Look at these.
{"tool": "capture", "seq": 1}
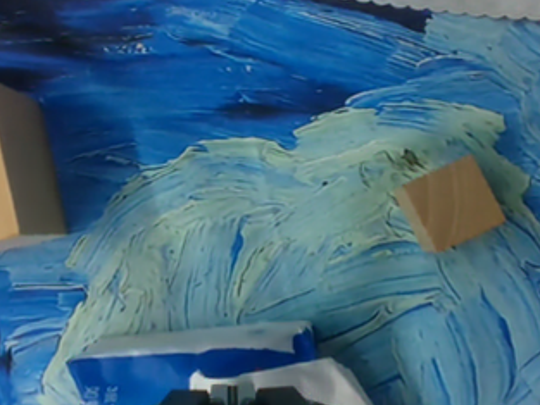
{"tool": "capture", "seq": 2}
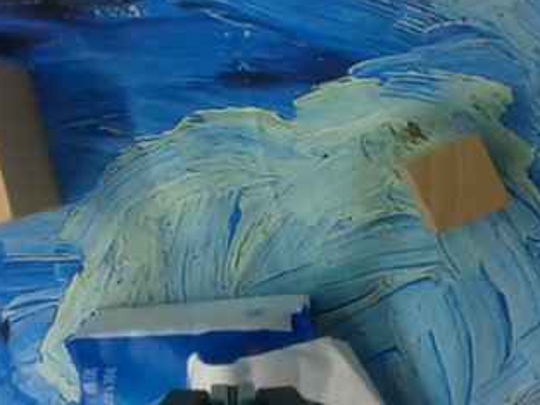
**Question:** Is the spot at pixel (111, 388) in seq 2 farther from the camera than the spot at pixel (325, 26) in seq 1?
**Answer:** no

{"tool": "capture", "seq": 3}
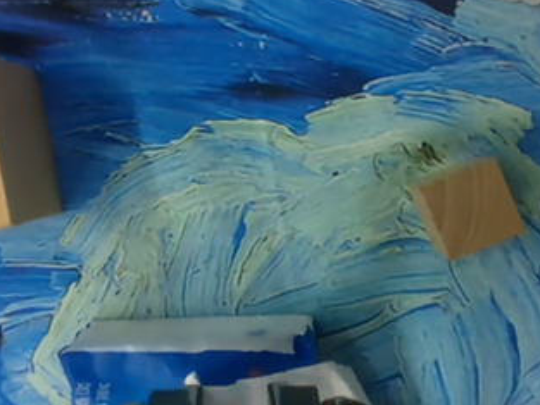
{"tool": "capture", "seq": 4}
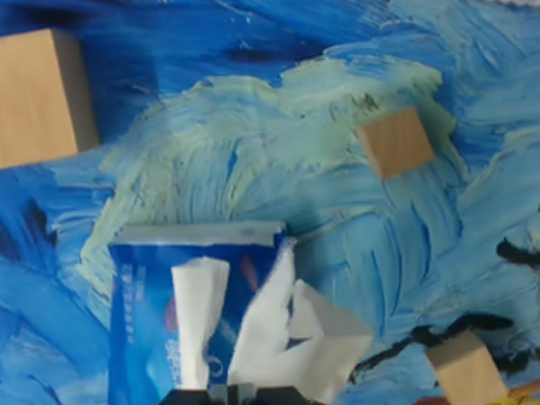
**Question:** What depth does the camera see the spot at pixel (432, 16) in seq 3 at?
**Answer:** 312 mm

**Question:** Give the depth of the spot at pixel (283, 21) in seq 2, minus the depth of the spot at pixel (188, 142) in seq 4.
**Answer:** -109 mm

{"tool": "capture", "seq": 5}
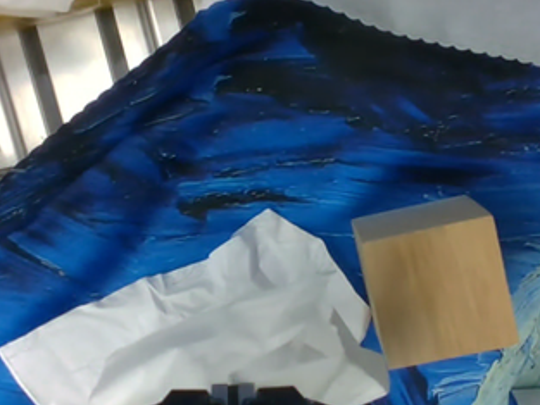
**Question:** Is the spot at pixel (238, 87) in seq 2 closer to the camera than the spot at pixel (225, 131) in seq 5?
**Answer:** yes

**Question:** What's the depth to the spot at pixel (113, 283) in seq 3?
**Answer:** 320 mm

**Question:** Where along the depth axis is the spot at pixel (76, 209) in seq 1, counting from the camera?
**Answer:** 336 mm

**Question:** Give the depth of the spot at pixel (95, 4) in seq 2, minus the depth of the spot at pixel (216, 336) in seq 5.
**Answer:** -74 mm

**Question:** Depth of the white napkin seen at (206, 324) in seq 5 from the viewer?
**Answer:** 397 mm

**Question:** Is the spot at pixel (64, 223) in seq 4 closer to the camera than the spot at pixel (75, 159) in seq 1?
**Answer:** no

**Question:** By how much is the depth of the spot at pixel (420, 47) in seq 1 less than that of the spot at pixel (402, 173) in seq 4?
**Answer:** 101 mm

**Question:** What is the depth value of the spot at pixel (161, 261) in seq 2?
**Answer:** 329 mm

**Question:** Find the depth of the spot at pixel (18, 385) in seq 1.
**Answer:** 332 mm

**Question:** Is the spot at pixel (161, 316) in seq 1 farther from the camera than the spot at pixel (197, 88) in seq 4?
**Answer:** no

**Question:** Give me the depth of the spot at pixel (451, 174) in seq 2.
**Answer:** 297 mm

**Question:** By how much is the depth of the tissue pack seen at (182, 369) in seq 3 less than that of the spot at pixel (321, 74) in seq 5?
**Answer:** 110 mm

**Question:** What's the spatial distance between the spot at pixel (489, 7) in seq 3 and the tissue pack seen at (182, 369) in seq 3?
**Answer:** 184 mm

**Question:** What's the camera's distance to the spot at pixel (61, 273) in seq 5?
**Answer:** 402 mm

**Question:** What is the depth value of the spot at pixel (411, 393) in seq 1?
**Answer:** 329 mm

